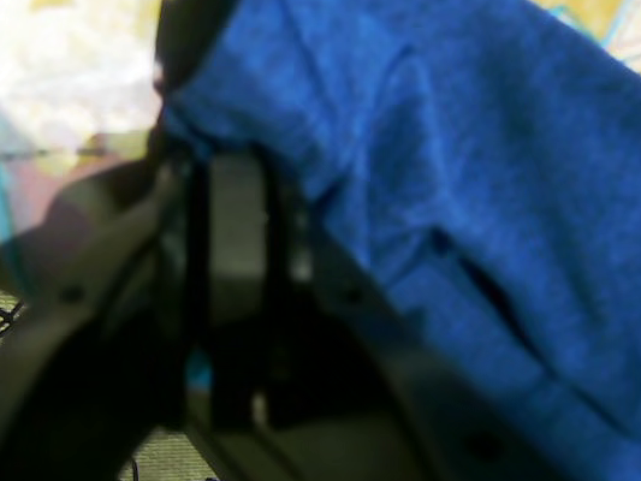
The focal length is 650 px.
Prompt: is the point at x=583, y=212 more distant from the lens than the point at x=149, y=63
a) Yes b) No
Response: a) Yes

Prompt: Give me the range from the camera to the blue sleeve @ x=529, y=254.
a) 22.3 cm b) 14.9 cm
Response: b) 14.9 cm

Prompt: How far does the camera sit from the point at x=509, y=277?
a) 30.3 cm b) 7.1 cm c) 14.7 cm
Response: c) 14.7 cm

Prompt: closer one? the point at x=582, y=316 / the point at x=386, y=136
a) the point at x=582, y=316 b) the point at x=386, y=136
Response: b) the point at x=386, y=136

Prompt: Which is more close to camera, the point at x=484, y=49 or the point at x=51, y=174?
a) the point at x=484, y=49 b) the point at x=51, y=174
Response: b) the point at x=51, y=174

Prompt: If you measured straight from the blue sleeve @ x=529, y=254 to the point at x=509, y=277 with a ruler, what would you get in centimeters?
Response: 0.7 cm.

